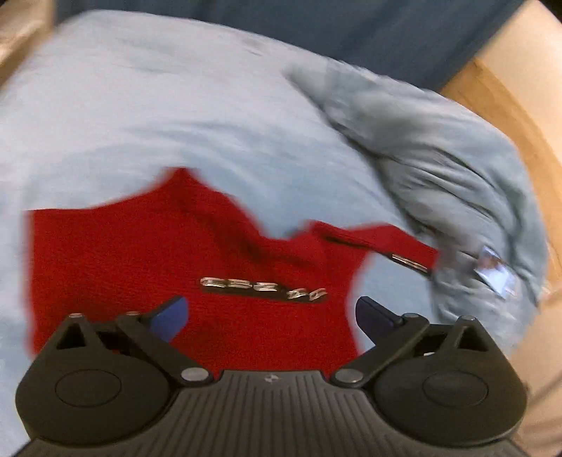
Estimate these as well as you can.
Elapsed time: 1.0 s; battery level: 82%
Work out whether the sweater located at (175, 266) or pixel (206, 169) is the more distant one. pixel (206, 169)
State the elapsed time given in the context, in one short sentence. The elapsed time is 1.0 s.
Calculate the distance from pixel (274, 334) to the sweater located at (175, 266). 15.2 cm
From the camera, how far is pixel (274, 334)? 32.4 cm
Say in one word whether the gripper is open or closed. Open
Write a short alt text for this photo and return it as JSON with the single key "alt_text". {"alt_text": "A red garment lying on light blue fabric, seen from above a black robot gripper."}
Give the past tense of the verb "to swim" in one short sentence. The past tense of "to swim" is "swam".
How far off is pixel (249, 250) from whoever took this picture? 35.7 cm
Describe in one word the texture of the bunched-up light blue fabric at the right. Wrinkled
